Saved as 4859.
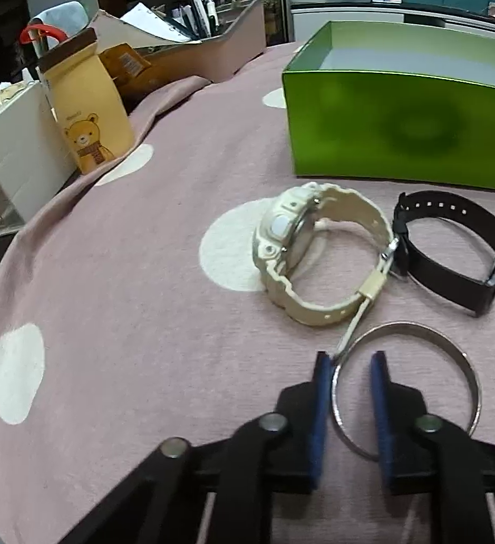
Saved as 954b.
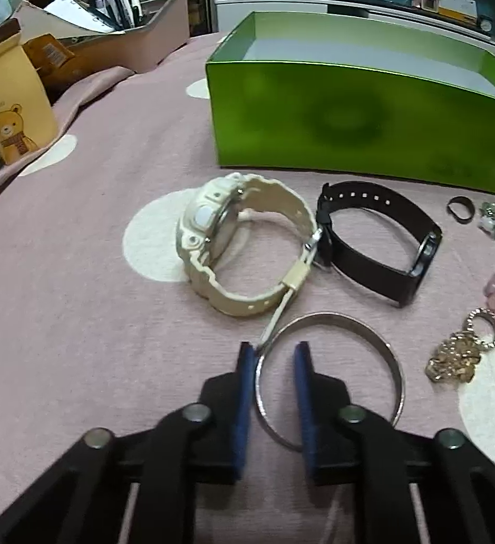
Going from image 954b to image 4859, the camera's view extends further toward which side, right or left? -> left
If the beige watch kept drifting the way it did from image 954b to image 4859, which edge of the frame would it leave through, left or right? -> right
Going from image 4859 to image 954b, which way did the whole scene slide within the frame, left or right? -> left
